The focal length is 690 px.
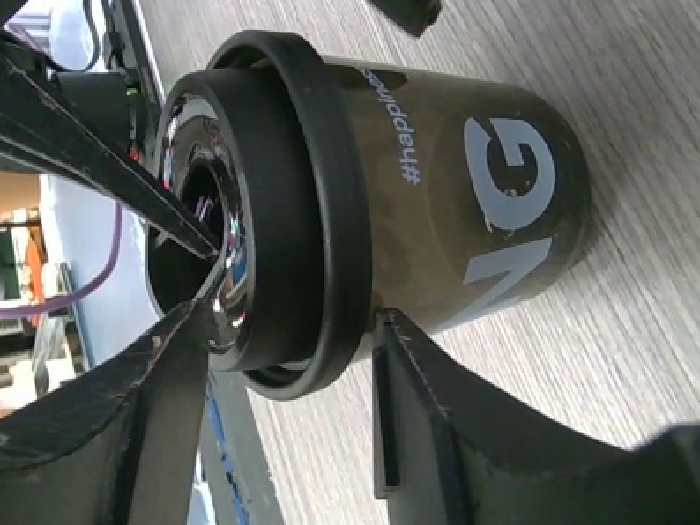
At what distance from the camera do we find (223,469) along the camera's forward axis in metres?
0.465

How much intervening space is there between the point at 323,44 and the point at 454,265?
0.183m

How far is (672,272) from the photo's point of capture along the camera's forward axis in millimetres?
181

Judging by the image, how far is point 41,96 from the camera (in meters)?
0.124

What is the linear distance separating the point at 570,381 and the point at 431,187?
98 mm

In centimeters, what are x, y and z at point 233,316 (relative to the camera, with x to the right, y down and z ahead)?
(-2.4, 1.1, 13.9)

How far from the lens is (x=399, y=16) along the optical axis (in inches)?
6.76

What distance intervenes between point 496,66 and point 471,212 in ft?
0.286

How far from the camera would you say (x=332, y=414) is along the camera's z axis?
337mm

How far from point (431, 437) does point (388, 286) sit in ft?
0.212

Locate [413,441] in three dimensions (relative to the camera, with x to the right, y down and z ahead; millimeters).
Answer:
(8, 22, 88)

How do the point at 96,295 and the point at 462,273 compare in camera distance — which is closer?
the point at 462,273

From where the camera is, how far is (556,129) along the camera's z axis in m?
0.190

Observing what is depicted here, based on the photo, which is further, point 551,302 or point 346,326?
point 551,302

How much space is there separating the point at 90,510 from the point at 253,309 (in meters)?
0.070

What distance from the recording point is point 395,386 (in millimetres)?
104

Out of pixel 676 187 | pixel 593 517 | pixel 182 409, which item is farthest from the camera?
pixel 676 187

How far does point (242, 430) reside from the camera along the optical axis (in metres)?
0.435

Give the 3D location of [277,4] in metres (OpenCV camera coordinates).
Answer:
(-0.036, -0.127, 0.333)

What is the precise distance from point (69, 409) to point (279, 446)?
1.048 ft

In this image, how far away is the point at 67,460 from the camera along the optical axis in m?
0.061

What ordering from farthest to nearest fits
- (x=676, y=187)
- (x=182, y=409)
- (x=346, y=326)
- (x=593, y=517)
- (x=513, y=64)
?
(x=513, y=64), (x=676, y=187), (x=346, y=326), (x=182, y=409), (x=593, y=517)

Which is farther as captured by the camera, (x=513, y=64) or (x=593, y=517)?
(x=513, y=64)
